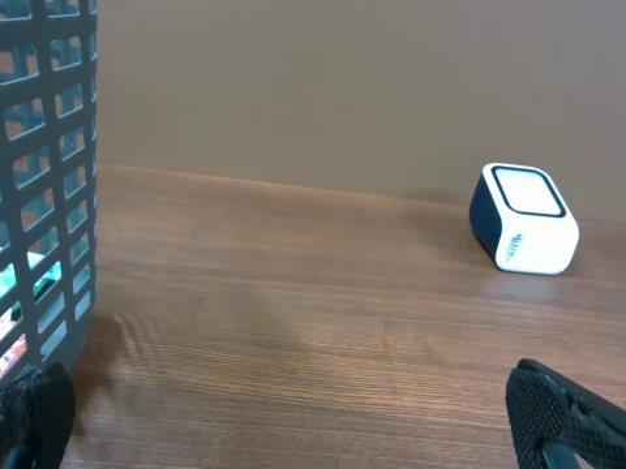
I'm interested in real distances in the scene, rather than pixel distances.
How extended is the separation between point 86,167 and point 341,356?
0.754 feet

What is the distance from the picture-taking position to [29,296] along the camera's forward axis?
0.207 meters

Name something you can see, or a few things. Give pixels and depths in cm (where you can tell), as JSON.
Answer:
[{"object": "basket", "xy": [18, 183]}, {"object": "scanner", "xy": [523, 218], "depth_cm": 47.0}]

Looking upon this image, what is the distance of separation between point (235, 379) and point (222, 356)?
2.5 centimetres

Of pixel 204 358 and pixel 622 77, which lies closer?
pixel 204 358

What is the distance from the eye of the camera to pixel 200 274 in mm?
410

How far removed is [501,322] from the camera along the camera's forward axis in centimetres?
40.8

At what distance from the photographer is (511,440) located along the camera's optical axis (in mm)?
293

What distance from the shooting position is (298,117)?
1.896 feet

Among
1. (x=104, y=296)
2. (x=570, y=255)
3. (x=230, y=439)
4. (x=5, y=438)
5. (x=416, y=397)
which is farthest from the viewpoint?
(x=570, y=255)

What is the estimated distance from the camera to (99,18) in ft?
1.685

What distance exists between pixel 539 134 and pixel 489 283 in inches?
10.03

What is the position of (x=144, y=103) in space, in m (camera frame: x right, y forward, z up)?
(-0.231, 0.567, 0.179)

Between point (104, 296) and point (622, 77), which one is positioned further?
point (622, 77)

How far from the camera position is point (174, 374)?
11.85 inches

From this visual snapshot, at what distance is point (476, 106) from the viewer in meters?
0.569

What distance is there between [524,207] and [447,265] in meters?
0.106

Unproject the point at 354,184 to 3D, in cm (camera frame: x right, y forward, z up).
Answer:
(6.0, 62.8, 7.4)
